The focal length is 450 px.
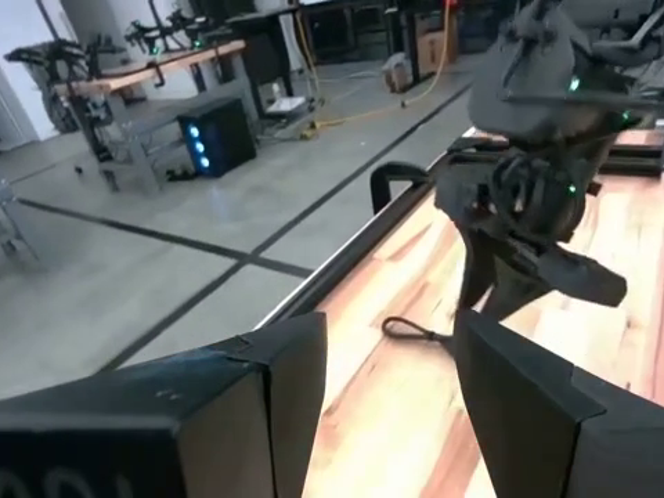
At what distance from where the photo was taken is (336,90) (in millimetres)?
5102

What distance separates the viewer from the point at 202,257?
2.497m

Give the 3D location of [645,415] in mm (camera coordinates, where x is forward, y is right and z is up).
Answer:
(56, 41, -22)

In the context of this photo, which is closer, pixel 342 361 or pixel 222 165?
pixel 342 361

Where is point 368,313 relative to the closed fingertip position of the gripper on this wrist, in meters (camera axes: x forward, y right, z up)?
(0.385, 0.027, -0.051)

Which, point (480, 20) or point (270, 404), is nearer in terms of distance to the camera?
point (270, 404)

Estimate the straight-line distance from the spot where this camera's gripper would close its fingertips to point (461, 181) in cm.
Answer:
24.3

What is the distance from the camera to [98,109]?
3.602 m

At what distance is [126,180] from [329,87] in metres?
2.487

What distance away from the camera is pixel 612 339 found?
39.3 centimetres

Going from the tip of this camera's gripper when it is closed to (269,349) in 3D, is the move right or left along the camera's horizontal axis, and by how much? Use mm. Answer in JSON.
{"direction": "left", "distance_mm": 25}

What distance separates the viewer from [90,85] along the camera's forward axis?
10.242 ft

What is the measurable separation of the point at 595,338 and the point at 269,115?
4189 millimetres

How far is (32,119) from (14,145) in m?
0.403

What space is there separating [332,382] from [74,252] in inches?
116.50

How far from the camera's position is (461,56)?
15.660 ft

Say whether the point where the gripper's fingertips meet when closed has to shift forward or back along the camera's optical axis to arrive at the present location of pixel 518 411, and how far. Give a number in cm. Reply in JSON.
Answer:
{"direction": "back", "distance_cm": 3.8}

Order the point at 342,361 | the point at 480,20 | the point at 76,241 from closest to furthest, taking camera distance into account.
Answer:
the point at 342,361 → the point at 76,241 → the point at 480,20

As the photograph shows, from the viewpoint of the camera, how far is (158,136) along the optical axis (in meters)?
3.709

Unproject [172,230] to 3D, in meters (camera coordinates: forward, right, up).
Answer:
(2.884, -1.014, 0.118)

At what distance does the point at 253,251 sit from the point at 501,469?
240.6 cm

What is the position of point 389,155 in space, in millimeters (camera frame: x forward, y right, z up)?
(3224, 415, 672)

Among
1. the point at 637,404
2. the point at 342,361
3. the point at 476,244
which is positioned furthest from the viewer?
the point at 342,361

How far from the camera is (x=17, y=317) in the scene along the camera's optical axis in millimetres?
2333

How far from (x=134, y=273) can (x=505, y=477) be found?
2.660 meters

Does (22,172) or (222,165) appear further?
(22,172)

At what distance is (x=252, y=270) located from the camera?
227.7cm
